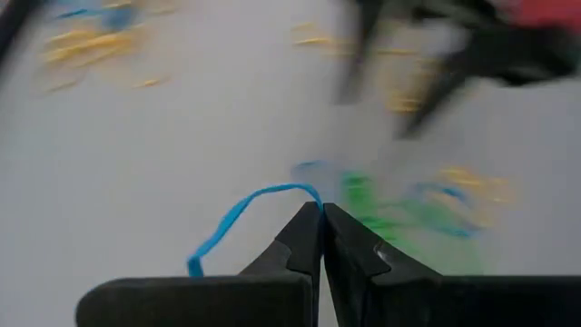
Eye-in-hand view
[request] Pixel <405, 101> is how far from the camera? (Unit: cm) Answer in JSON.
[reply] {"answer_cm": 33.0}
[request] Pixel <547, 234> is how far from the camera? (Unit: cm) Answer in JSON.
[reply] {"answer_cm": 29.6}
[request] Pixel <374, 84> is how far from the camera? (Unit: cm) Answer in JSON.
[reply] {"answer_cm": 33.3}
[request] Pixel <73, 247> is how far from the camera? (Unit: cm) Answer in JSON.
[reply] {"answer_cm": 22.2}
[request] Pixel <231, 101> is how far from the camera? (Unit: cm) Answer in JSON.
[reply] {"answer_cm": 29.5}
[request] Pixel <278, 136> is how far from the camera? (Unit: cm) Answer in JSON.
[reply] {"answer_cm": 28.8}
